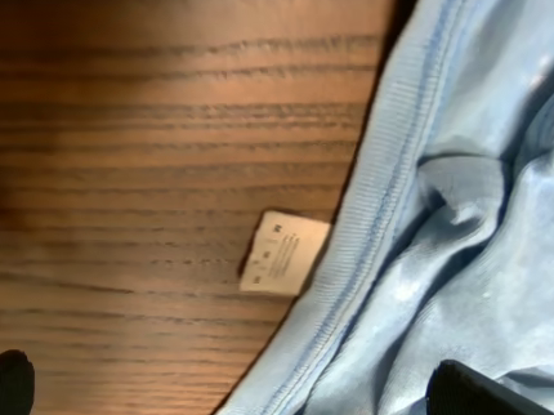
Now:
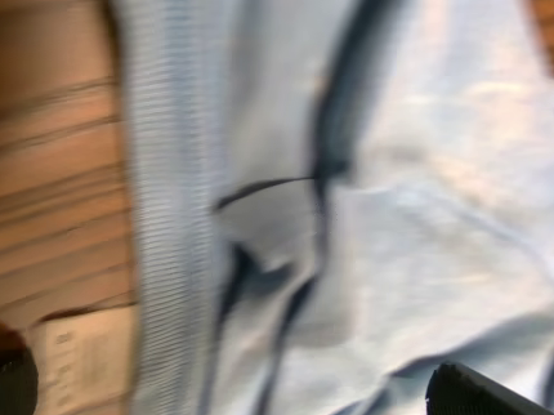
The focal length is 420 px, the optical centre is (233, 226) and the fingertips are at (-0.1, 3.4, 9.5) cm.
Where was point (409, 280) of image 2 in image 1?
out of view
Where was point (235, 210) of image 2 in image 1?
[432, 167]
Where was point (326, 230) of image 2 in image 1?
[508, 205]
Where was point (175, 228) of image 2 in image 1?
[384, 169]
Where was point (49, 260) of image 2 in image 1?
[290, 164]
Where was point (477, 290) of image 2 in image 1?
out of view
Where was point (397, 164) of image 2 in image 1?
out of view
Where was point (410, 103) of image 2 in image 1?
out of view
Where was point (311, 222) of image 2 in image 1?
[498, 194]
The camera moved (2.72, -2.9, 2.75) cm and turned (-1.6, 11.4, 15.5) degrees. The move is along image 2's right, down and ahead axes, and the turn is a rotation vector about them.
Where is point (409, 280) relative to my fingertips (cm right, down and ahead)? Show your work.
Match in image 1: out of view, so can't triangulate
Estimated depth ≈ 12.4 cm
Right of the camera = (x - centre x) × depth / focal length = (409 - 233) × 12.4 / 420 = 5.2 cm
Down from the camera = (y - centre y) × depth / focal length = (280 - 226) × 12.4 / 420 = 1.6 cm
From the fingertips = (right, down, depth) - fingertips = (5.2, 1.6, 12.4) - (-0.1, 3.4, 9.5) = (5.3, -1.8, 2.9) cm
Is that point where the fingertips would close? no
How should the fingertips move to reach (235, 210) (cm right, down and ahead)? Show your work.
Match in image 1: (432, 167)
Lens distortion: small
Corrected for the turn = (432, 167) rotated by (1.6, -11.4, -15.5) degrees = (317, 122)
Shift in y = 122 - 210 = -88 px
Pixels from centre = 122 - 226 = -104 px
Depth = (focal length × move down - pixels from centre × move ahead) / shift = (420 × (-2.9) - (-104) × 2.75) / (-88) = (-1218 - (-286)) / (-88) = -932 / (-88) = 10.6 cm
Right of the camera = (x - centre x) × depth / focal length = (235 - 233) × 10.6 / 420 = 0.1 cm
Down from the camera = (y - centre y) × depth / focal length = (210 - 226) × 10.6 / 420 = -0.4 cm
From the fingertips = (right, down, depth) - fingertips = (0.1, -0.4, 10.6) - (-0.1, 3.4, 9.5) = (0.2, -3.8, 1.1) cm
Is that point where the fingertips would close? no
